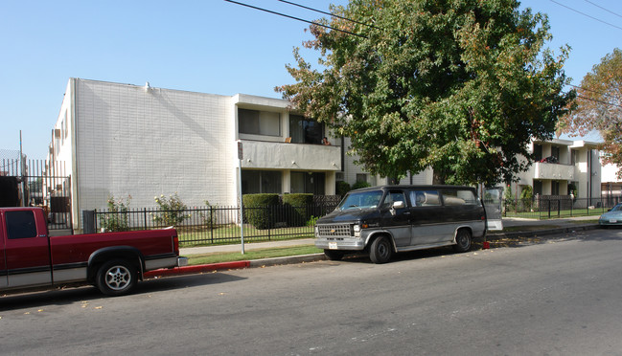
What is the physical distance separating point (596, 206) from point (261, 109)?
98.2ft

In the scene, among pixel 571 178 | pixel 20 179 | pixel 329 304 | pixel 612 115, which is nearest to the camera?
pixel 329 304

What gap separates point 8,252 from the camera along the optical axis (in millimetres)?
7047

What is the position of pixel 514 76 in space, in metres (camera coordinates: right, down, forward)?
(5.83, -2.93, 12.56)

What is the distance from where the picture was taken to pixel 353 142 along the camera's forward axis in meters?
17.5

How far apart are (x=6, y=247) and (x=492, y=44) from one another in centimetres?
1410

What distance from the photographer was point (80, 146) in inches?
678

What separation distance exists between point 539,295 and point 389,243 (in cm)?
435

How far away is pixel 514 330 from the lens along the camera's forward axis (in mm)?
5309

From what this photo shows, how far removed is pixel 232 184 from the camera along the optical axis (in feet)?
67.1

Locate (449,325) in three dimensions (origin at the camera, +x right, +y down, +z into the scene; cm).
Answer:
(175, 187, 552)

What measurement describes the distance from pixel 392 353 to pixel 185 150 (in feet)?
54.2

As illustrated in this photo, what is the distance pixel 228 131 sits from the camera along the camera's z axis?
67.0 feet

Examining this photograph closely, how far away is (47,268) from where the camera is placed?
7316mm

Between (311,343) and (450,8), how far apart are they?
12628 millimetres

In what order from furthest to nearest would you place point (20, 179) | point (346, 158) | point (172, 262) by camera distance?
point (346, 158)
point (20, 179)
point (172, 262)

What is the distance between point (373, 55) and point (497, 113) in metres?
4.73

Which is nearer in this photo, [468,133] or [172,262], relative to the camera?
[172,262]

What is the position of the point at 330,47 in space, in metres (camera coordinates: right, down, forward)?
(0.74, -5.06, 16.94)

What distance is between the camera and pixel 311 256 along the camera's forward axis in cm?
1199

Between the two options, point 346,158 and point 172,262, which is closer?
point 172,262

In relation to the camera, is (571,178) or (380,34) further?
(571,178)

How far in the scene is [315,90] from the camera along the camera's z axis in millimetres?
16609
